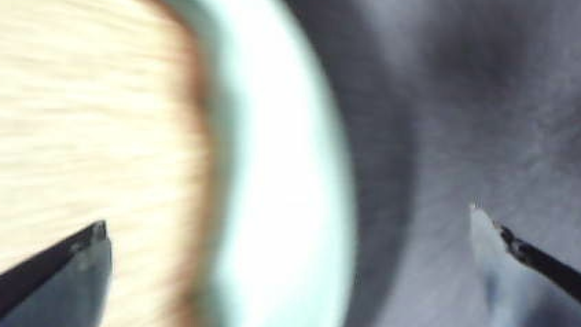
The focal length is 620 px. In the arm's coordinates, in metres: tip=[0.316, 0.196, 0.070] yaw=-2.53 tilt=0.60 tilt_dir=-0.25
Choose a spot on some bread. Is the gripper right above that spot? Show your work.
Bread: pixel (54, 147)
Going straight down, the gripper lands at: (372, 218)
Offset right in the picture ≈ -0.105 m
Offset up in the picture ≈ 0.020 m
Picture right, in the arm's axes = (cos(yaw), sin(yaw)) = (cos(-2.53), sin(-2.53)) = (-0.819, -0.574)
Picture up, in the arm's axes = (-sin(yaw), cos(yaw)) = (0.574, -0.819)
Move = offset right * picture right + offset up * picture up = -0.105 * (-0.819, -0.574) + 0.020 * (0.574, -0.819) = (0.097, 0.044) m
Goal = tip + move = (0.316, 0.196) + (0.097, 0.044) = (0.413, 0.240) m
Distance to move = sqrt(0.097^2 + 0.044^2) = 0.107 m
Lined up (within 0.02 m)? 0.107 >= 0.02, so no
